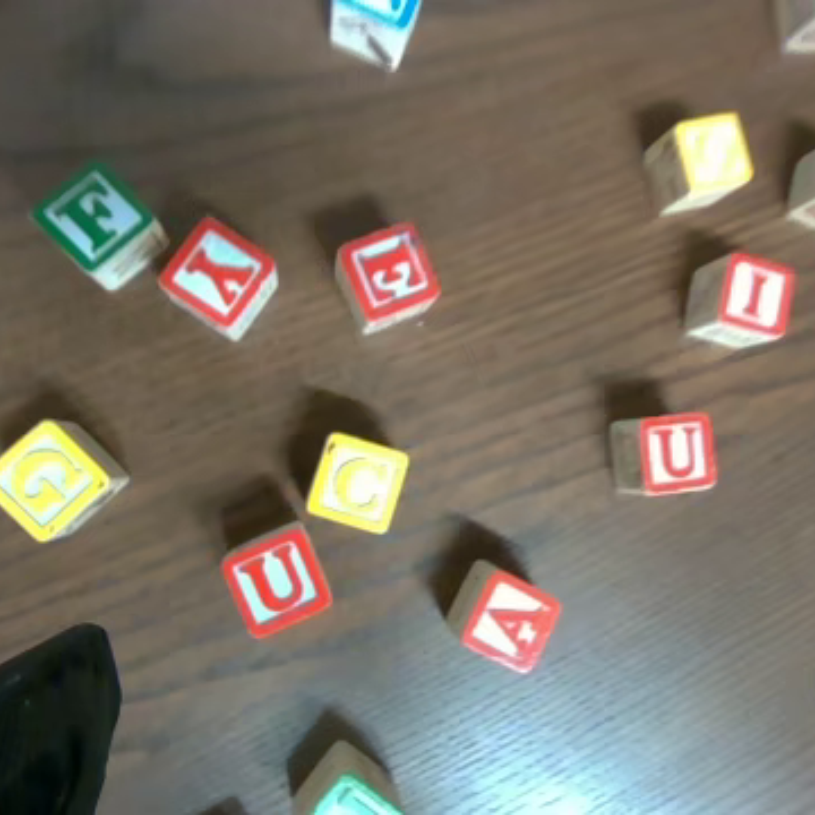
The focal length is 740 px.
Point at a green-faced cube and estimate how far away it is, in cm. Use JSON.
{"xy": [93, 216], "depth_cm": 25.2}
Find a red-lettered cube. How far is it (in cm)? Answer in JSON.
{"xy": [385, 272], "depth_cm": 27.2}
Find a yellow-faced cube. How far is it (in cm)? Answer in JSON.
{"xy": [55, 476], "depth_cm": 24.3}
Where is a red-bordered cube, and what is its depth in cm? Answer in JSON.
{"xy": [220, 275], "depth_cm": 25.9}
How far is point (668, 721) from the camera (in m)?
0.32
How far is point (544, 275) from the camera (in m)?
0.32
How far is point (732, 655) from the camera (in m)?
0.33
